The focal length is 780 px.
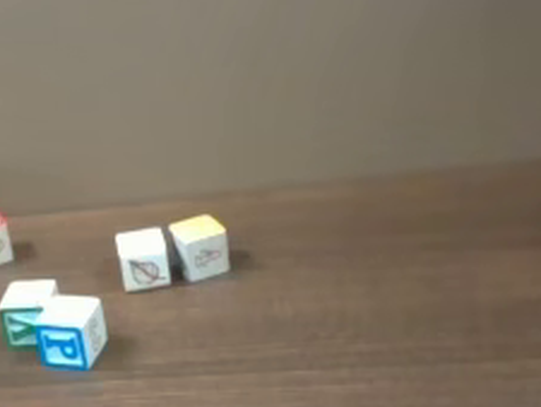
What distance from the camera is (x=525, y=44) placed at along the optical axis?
616mm

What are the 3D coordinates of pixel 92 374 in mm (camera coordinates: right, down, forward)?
(-99, 95, 422)

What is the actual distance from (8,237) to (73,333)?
20.0 cm

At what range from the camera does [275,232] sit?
568 mm

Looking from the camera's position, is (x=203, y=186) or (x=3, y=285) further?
(x=203, y=186)

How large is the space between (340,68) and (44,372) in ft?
1.052

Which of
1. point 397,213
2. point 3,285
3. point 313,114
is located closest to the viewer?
point 3,285

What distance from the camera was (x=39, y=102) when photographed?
23.15 inches

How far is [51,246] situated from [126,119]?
11.6cm

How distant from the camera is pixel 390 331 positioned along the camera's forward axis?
1.475 feet

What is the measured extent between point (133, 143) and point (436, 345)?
0.291 metres

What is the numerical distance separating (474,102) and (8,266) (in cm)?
37.3

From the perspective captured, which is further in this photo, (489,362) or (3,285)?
(3,285)

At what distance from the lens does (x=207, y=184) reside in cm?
63.4

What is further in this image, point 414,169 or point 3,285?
point 414,169

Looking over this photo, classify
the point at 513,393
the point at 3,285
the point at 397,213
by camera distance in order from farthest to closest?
the point at 397,213 → the point at 3,285 → the point at 513,393

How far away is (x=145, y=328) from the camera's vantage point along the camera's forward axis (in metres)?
0.461

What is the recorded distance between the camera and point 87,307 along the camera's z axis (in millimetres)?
428

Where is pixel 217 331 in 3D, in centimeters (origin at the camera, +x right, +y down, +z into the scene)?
(-3.2, 7.4, 45.5)

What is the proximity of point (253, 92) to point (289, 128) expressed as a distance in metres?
0.041

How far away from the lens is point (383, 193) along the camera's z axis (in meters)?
0.612

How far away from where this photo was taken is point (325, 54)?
60.1 centimetres

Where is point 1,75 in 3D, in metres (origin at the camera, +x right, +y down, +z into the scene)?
(-0.206, -0.098, 0.575)
